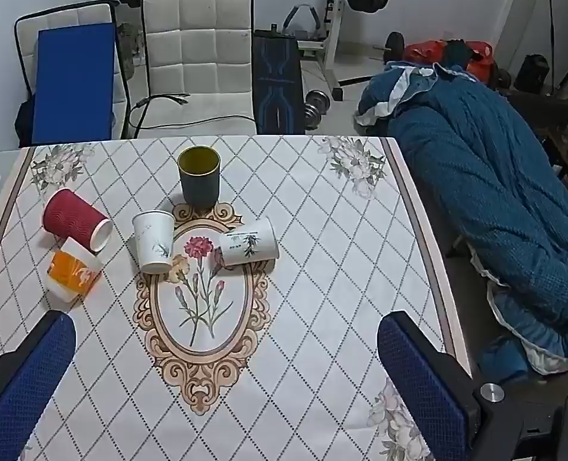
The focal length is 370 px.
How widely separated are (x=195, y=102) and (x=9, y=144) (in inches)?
28.95

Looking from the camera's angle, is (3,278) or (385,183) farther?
(385,183)

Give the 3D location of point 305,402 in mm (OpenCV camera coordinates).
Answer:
(40, 253, 500)

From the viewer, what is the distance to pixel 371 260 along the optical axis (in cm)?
65.2

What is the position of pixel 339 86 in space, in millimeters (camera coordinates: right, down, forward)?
(368, -883, 2142)

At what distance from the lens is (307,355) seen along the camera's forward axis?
0.542 meters

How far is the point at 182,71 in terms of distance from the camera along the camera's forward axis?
125.5 centimetres

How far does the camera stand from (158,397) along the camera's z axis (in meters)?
0.471

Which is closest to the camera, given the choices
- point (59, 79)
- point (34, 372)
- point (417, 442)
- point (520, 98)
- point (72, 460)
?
point (34, 372)

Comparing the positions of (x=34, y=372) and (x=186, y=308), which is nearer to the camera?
(x=34, y=372)

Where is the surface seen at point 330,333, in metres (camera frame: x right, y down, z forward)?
(0.078, 0.164, 0.567)

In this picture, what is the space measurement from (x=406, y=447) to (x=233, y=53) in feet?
4.250

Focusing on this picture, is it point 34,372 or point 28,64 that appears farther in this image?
point 28,64

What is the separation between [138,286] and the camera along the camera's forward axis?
563 millimetres

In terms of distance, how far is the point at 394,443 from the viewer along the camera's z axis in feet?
1.557

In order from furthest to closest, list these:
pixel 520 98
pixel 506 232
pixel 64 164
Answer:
pixel 520 98
pixel 506 232
pixel 64 164

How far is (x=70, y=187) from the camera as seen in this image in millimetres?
650

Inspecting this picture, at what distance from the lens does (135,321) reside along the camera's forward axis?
1.736ft

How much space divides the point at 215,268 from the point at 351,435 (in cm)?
35.0

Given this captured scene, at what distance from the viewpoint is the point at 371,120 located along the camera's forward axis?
1.829 meters

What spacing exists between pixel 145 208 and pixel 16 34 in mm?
1024

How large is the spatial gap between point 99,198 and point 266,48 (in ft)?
5.601

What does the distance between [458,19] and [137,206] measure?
2.778m
